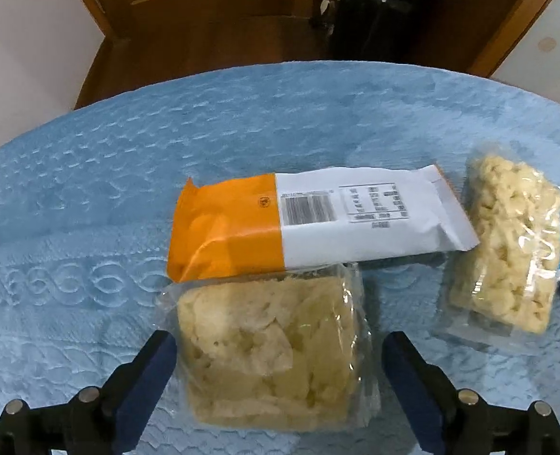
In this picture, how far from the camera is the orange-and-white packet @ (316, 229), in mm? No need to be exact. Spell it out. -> Ninety-seven millimetres
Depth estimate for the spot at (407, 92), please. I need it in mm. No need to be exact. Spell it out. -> One hundred forty-three millimetres
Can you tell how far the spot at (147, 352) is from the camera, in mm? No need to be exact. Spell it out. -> Eighty-four millimetres
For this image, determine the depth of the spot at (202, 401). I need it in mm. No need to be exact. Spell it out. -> Ninety-two millimetres
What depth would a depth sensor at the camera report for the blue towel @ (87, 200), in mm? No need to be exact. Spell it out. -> One hundred thirty-one millimetres
